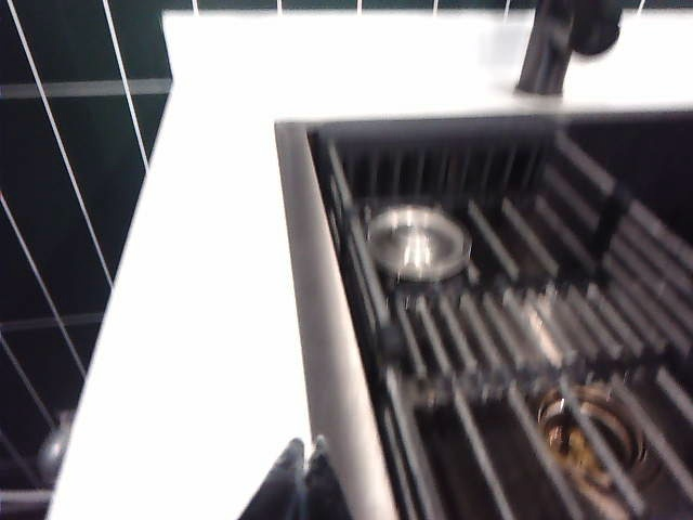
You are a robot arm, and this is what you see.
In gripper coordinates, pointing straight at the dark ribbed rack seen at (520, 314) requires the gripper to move down.
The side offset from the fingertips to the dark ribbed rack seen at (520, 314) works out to 118 millimetres right.
